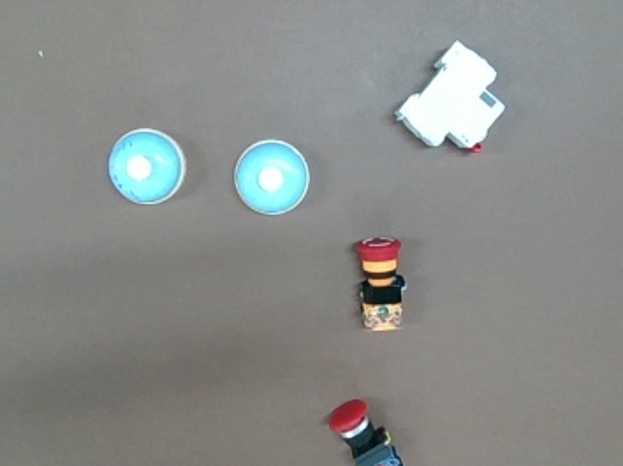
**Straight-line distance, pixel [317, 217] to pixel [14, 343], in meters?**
0.296 m

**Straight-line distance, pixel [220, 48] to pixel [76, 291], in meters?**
0.248 m

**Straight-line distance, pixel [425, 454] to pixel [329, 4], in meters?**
0.412 m

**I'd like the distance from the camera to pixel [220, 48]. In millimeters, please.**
582 mm

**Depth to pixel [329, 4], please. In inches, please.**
22.7 in

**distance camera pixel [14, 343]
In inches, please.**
24.1 in

